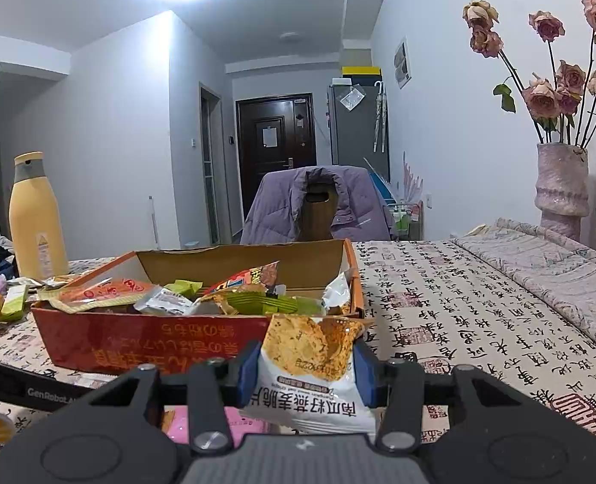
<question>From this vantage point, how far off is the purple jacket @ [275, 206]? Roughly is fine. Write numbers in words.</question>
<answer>one hundred twenty-five centimetres</answer>
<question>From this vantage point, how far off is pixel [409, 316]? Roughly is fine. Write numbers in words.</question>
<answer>thirty-four centimetres</answer>
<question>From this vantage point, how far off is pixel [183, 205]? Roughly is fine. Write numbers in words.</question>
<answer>two hundred ninety-four centimetres</answer>
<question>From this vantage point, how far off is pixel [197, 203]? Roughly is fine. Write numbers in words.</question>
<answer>three hundred twenty-eight centimetres</answer>
